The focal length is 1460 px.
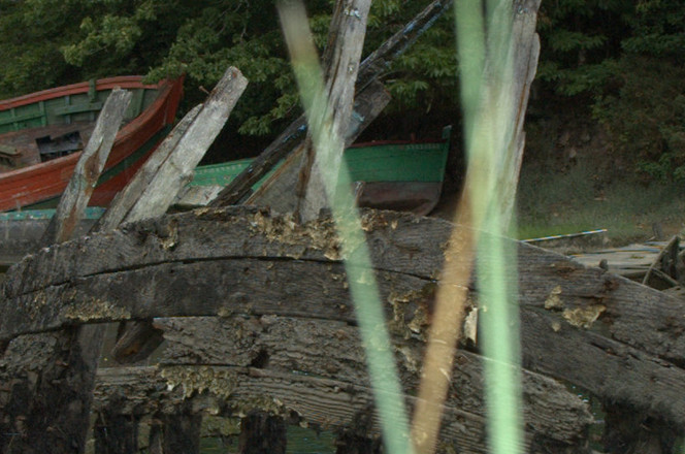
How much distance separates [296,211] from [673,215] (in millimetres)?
23752

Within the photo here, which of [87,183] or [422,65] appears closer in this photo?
[87,183]

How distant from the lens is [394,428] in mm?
4534

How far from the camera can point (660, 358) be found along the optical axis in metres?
4.05

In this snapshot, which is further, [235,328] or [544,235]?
[544,235]

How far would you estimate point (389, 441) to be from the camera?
4.48 m

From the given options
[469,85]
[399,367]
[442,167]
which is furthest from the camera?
[442,167]

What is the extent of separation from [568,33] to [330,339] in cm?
2788

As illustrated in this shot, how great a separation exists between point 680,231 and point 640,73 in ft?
23.1

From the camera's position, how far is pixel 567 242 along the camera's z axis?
81.6ft

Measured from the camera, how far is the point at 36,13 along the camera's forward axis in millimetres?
32401

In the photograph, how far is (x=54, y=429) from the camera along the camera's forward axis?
232 inches

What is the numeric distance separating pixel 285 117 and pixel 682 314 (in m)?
27.7

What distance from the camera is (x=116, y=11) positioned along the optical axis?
3231cm

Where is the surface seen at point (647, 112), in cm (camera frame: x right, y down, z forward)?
(620, -230, 3001)

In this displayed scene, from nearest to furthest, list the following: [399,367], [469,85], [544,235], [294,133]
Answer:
1. [399,367]
2. [469,85]
3. [294,133]
4. [544,235]

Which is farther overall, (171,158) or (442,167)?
(442,167)

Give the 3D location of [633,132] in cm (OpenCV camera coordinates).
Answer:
(596, -192, 3017)

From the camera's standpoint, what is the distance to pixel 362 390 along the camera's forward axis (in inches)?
183

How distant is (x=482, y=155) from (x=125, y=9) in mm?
28688

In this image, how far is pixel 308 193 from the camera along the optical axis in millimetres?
5253

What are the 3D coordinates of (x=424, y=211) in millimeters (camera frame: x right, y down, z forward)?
(1725, -327, 30859)

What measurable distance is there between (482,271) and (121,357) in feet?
7.67
